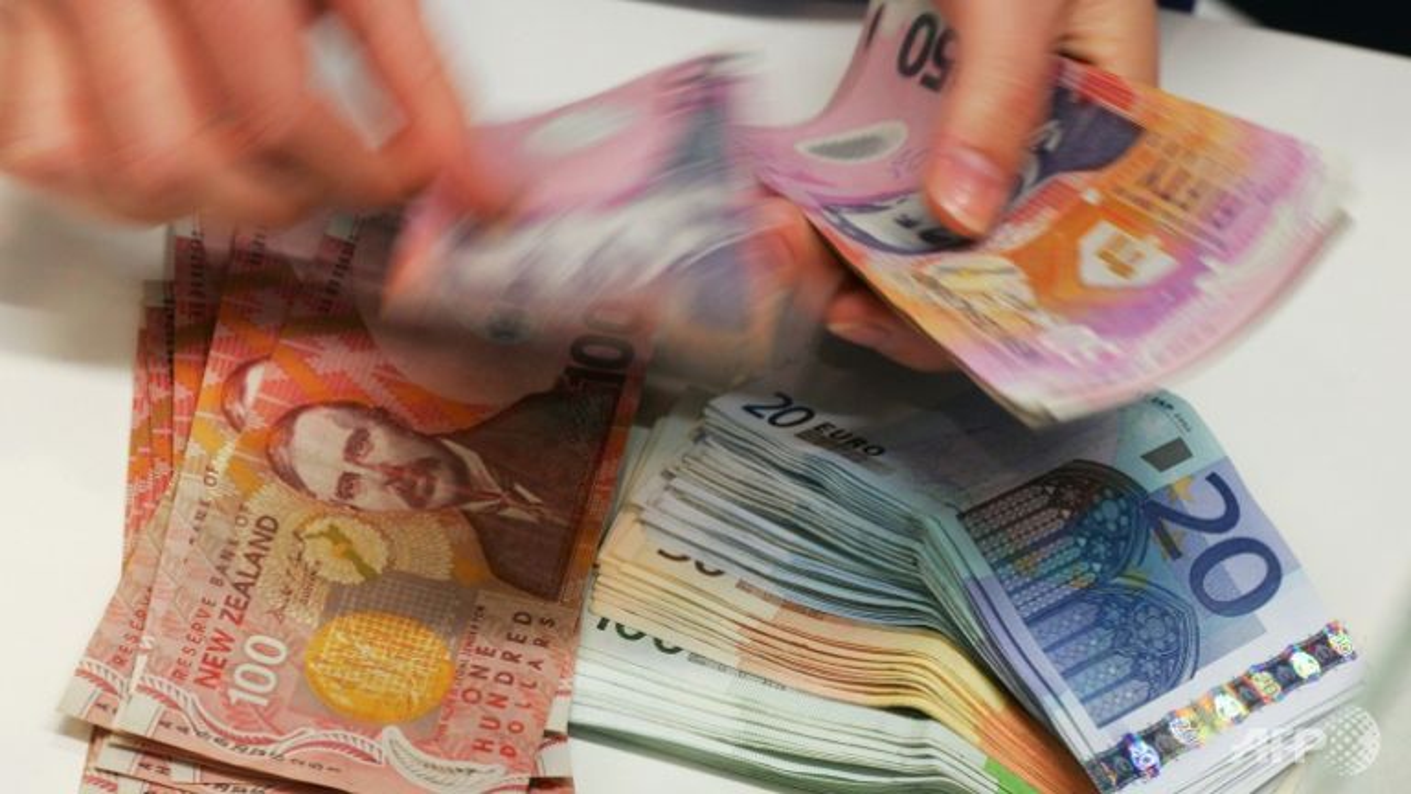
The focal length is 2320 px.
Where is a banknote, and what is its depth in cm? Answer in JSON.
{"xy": [190, 511], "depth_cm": 44.6}
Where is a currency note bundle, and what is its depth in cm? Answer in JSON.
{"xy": [349, 535], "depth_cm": 44.9}
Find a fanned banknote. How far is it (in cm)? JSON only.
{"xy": [614, 230], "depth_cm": 43.4}
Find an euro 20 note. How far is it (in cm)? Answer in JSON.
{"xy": [1138, 592], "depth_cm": 45.0}
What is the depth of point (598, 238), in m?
0.433
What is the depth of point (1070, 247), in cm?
46.3
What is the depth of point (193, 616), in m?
0.434
